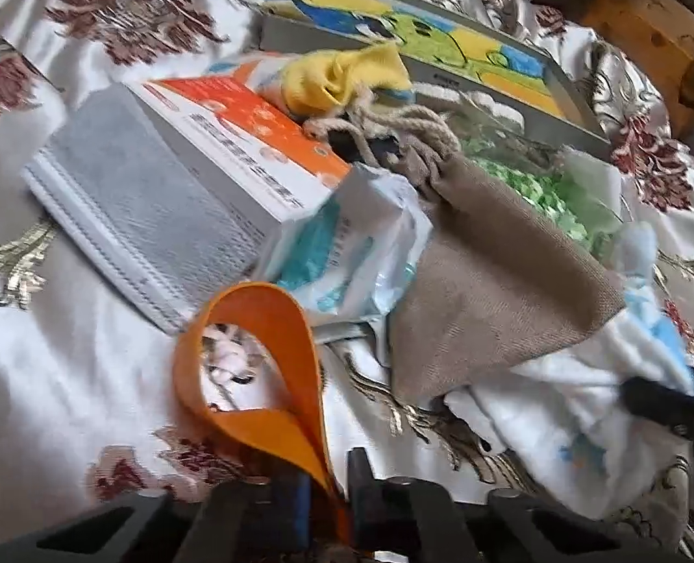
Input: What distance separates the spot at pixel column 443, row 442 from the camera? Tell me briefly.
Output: Somewhere near 21.3 centimeters.
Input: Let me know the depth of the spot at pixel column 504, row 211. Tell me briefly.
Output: The camera is 21.4 centimeters from the spot at pixel column 504, row 211.
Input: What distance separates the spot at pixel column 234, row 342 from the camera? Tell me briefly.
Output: Looks like 16.5 centimeters.
